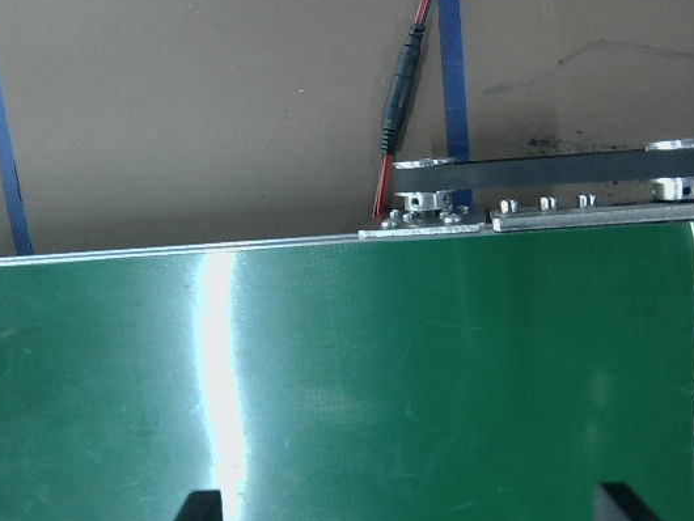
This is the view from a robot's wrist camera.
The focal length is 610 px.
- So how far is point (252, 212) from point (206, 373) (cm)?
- My estimate is 9.2 cm.
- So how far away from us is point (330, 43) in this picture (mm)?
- Maybe 291 mm.
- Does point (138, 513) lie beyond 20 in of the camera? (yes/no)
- No.
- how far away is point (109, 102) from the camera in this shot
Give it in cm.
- 31.7 cm.
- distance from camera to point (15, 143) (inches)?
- 13.0 in.
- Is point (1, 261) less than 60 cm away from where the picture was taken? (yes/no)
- Yes.
